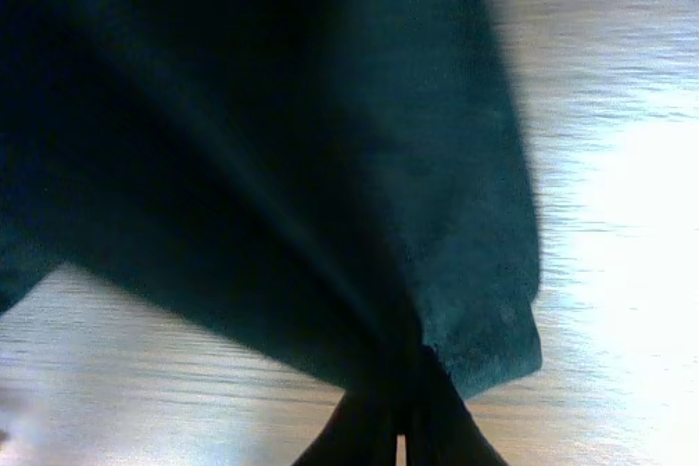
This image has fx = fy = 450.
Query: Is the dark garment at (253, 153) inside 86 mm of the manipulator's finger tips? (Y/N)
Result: Y
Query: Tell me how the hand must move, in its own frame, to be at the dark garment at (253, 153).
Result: left: 29 mm; up: 51 mm; forward: 16 mm
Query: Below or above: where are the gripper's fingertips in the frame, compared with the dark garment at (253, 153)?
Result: below
